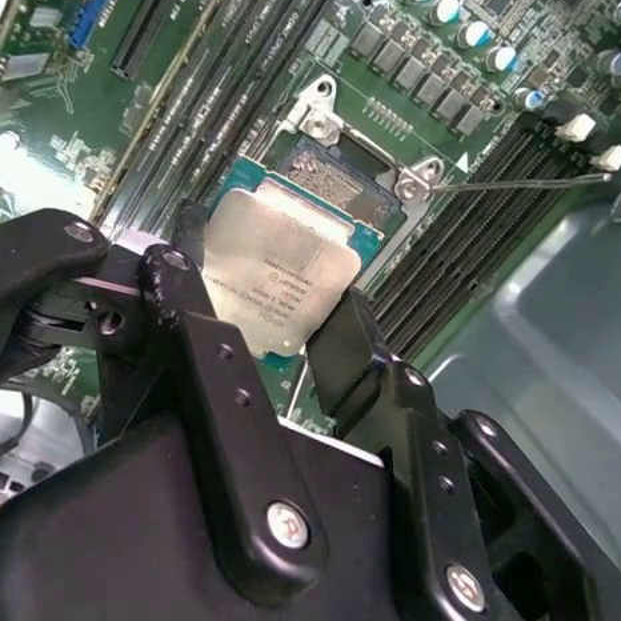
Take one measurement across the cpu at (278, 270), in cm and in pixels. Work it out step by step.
True size ≈ 4.2 cm
Edges: (205, 228), (337, 304)
Apparent size = √((337 - 205)² + (304 - 228)²) = 152 px
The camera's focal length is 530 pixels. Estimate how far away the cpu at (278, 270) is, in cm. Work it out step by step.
Depth = focal length · true size / apparent size = 530 · 4.2 / 152 = 14.6 cm
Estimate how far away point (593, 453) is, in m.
0.17
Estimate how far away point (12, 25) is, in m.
0.13
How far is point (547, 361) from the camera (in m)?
0.20
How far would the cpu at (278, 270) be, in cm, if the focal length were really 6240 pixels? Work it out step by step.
Depth = focal length · true size / apparent size = 6240 · 4.2 / 152 = 172.4 cm
